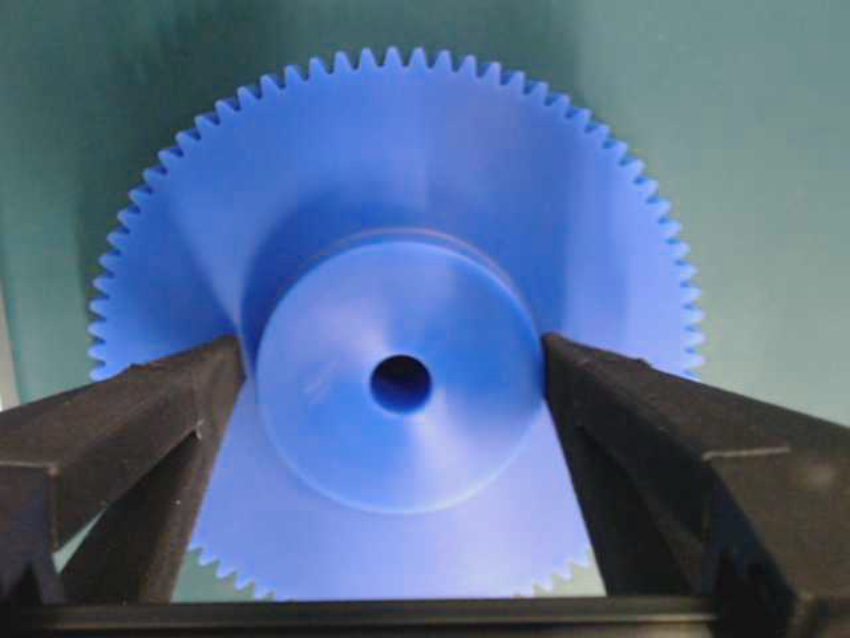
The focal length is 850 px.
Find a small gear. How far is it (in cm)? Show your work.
Pixel: (399, 387)
Edges: (90, 329), (698, 317)
Size in the image = √((698 - 90)² + (329 - 317)²) = 608 px
Physical size ≈ 12.8 cm
Depth = focal length × physical size / size in the image = 850 × 12.8 / 608 = 17.9 cm
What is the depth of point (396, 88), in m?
0.17
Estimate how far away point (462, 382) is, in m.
0.17
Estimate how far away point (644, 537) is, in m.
0.13
